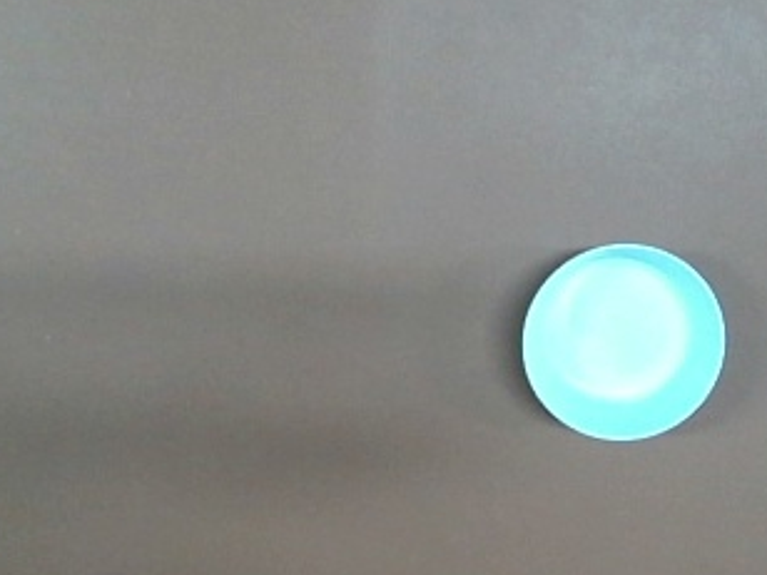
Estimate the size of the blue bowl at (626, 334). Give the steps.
Physical span ≈ 12.2 cm
Opposite edges: (524, 342), (725, 342)
Apparent span = 725 − 524 = 201 px
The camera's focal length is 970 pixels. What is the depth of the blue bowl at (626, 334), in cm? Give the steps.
Distance = focal length × physical span ÷ apparent span = 970 × 12.2 ÷ 201 = 58.9 cm
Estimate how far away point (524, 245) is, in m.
0.612
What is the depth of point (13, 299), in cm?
64.3
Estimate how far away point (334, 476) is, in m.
0.656
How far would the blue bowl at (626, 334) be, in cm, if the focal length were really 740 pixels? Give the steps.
Distance = focal length × physical span ÷ apparent span = 740 × 12.2 ÷ 201 = 44.9 cm
